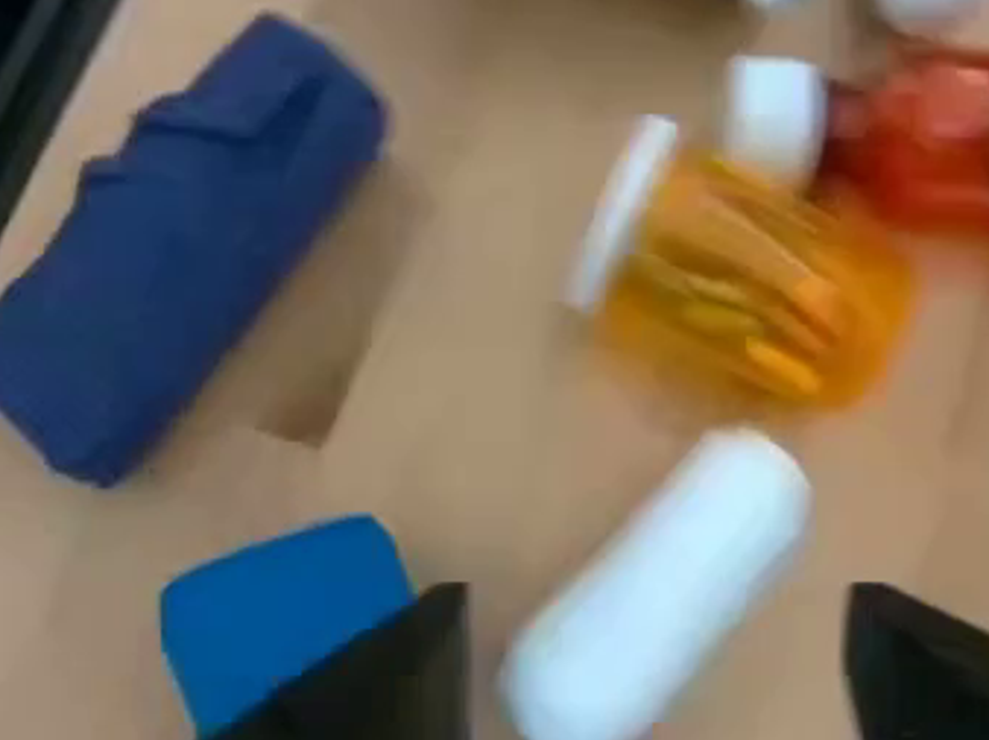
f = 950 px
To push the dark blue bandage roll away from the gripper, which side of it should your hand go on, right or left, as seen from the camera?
right
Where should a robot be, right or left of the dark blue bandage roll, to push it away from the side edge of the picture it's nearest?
left
